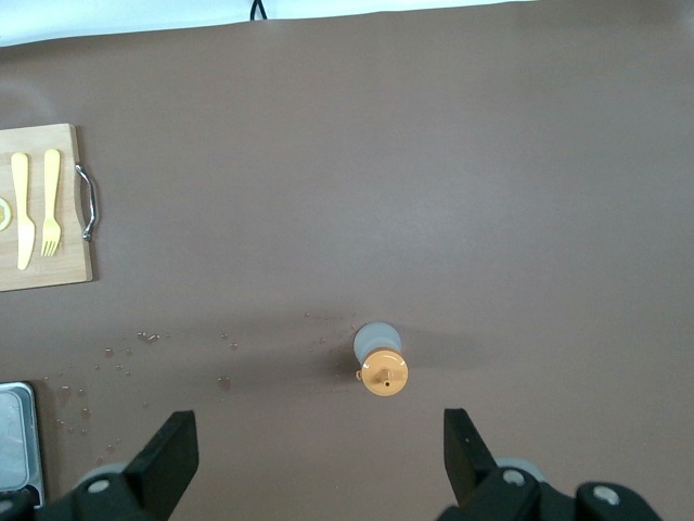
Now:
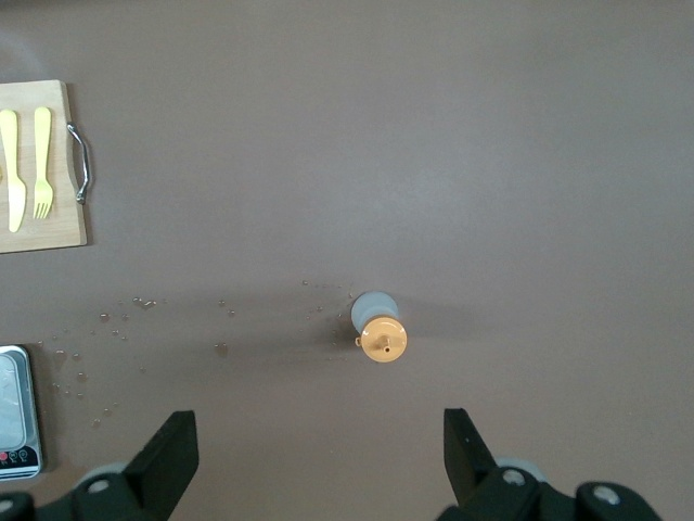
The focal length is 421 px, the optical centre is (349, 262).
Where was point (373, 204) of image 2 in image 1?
[373, 235]
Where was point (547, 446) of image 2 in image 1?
[558, 479]
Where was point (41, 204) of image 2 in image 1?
[49, 242]
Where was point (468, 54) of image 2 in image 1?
[463, 87]
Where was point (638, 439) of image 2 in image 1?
[654, 471]
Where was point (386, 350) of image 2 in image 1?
[386, 384]
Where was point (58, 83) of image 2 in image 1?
[67, 126]
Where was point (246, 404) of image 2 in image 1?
[250, 438]
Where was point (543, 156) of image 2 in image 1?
[541, 184]
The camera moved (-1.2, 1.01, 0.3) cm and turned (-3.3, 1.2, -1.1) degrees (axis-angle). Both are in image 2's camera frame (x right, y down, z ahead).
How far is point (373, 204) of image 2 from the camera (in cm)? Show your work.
Same point in image 1: (373, 235)
Lens distortion: small
Corrected for the turn = (373, 235) rotated by (3.3, -1.2, 1.1) degrees = (365, 211)
Disparity in x = 365 − 373 = -8 px, too small to triangulate
Estimated depth ≈ 63.1 cm
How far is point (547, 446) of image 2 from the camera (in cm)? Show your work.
Same point in image 1: (558, 479)
Lens distortion: small
Corrected for the turn = (558, 479) rotated by (3.3, -1.2, 1.1) degrees = (538, 451)
Disparity in x = 538 − 547 = -9 px, too small to triangulate
Estimated depth ≈ 65.5 cm
